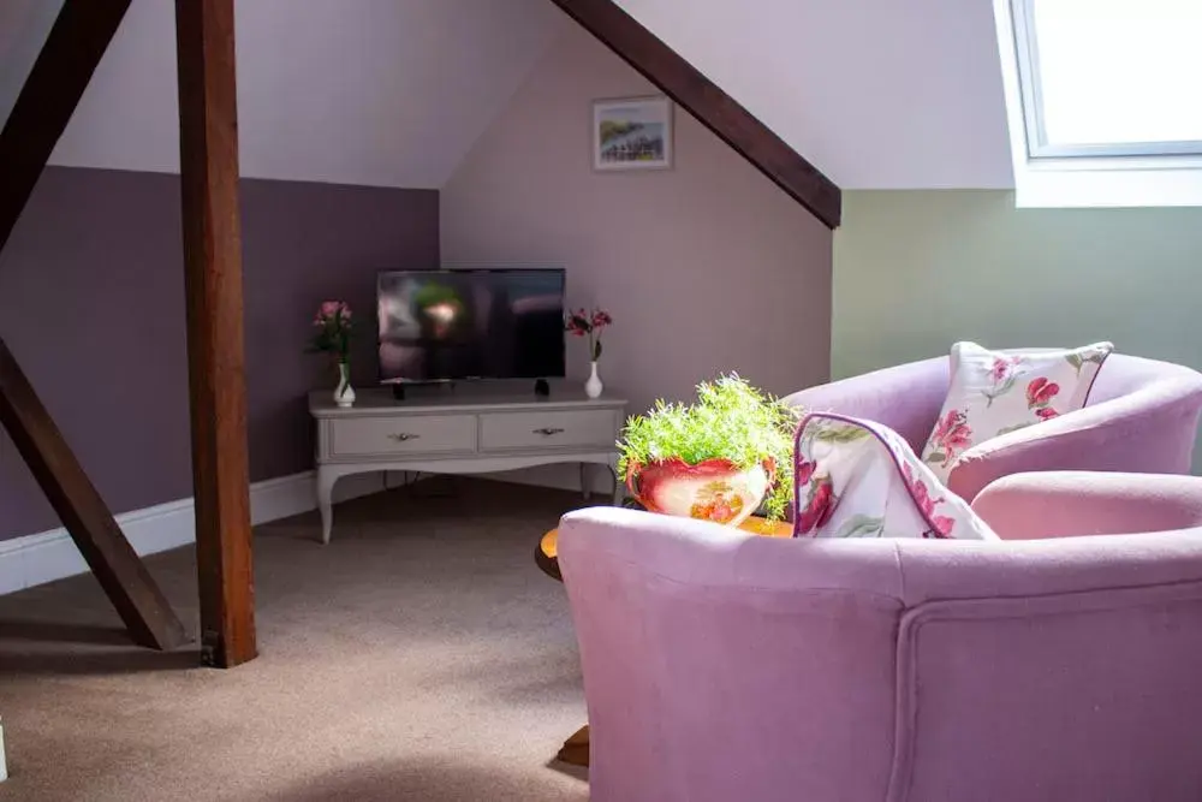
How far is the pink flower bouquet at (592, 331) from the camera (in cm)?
552.7
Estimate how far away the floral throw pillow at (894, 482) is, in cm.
191.6
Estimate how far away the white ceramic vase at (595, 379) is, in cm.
546.5
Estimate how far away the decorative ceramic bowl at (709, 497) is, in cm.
257.6
